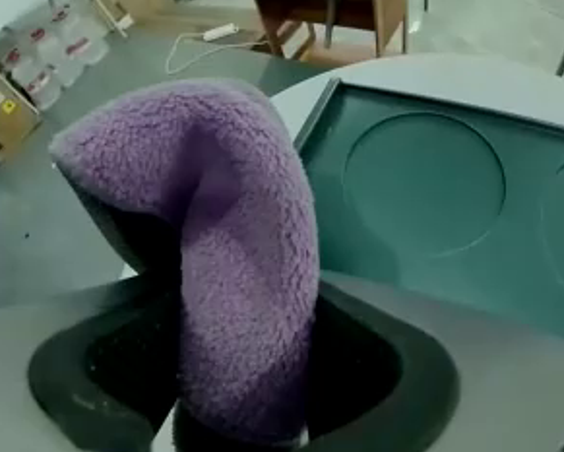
- Of point (351, 229) and point (239, 148), which sits deeper in the scene?
- point (351, 229)
- am i right that point (376, 253) is further from camera than point (301, 194)
- yes
- Is it more than 9 inches from the camera to point (338, 132)?
- no
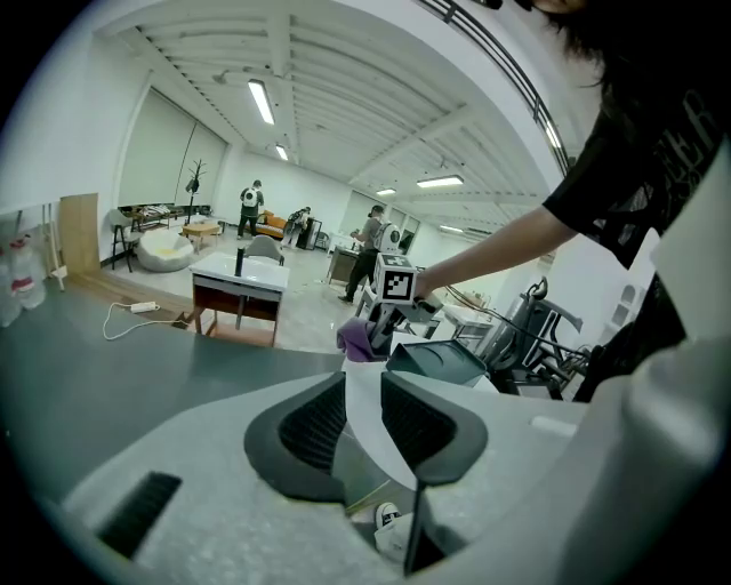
- Of point (303, 346) and point (419, 181), which sits deeper in the scene?
- point (419, 181)
- am i right that point (328, 210) is further from camera than point (465, 194)
- yes
- Is it more than 40 inches from the camera to point (522, 266)?
- yes
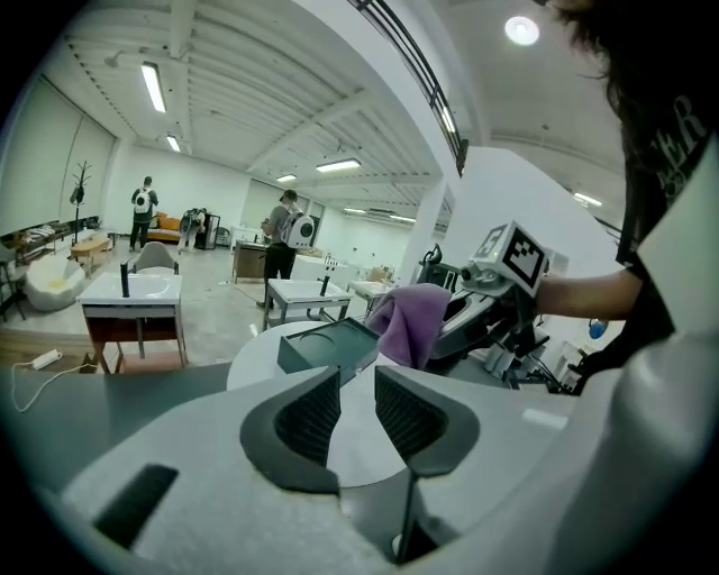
- Of point (375, 300) and point (457, 218), which sits deeper in the scene?
- point (457, 218)
- am i right that point (257, 284) is further from camera than point (258, 165)
- no
- Is it more than 100 inches from the camera to point (307, 277)?
- yes
